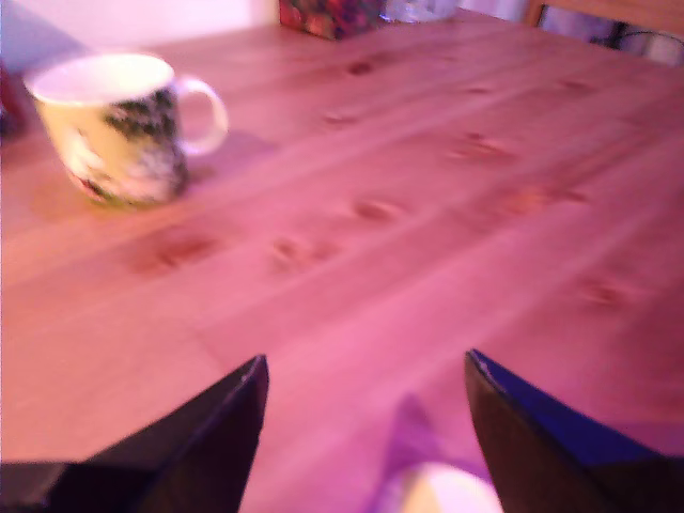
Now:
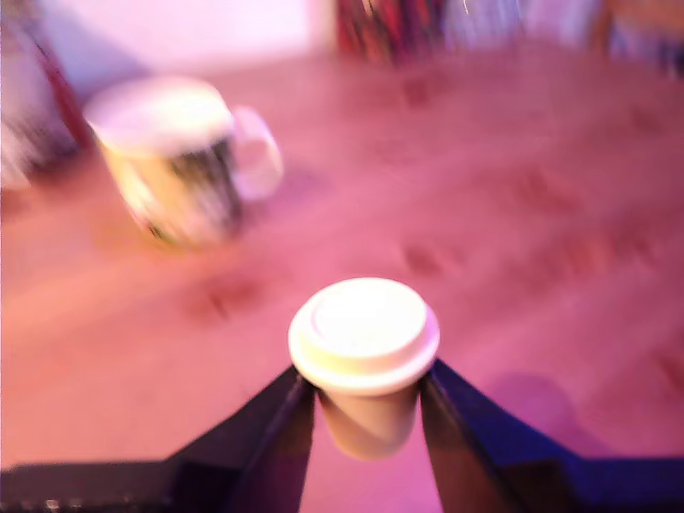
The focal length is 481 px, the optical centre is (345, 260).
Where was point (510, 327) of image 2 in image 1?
[452, 263]
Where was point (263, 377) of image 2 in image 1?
[215, 320]
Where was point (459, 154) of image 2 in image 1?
[401, 115]
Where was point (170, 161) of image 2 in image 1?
[108, 110]
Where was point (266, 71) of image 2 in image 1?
[206, 42]
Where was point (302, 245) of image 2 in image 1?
[250, 200]
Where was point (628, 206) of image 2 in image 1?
[559, 156]
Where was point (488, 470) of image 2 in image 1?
on the gripper
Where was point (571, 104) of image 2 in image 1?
[505, 69]
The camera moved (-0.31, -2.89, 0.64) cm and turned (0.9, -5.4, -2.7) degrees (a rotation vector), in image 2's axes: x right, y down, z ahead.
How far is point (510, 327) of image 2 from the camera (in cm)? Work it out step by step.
In image 1: (452, 263)
Lens distortion: small
Corrected for the turn = (452, 263) rotated by (-0.9, 5.4, 2.7) degrees = (500, 277)
Parallax in y = 277 - 327 = -50 px
Pixels from centre = 277 - 260 = 17 px
Depth = (focal length * move down - pixels from centre * move ahead) / parallax = (481 * (-2.89) - 17 * 0.64) / (-50) = (-1390.09 - 10.88) / (-50) = -1400.97 / (-50) = 28.0 cm
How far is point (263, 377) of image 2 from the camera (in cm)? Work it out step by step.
In image 1: (215, 320)
Lens distortion: small
Corrected for the turn = (215, 320) rotated by (-0.9, 5.4, 2.7) degrees = (260, 321)
Parallax in y = 321 - 377 = -56 px
Pixels from centre = 321 - 260 = 61 px
Depth = (focal length * move down - pixels from centre * move ahead) / parallax = (481 * (-2.89) - 61 * 0.64) / (-56) = (-1390.09 - 39.04) / (-56) = -1429.13 / (-56) = 25.5 cm
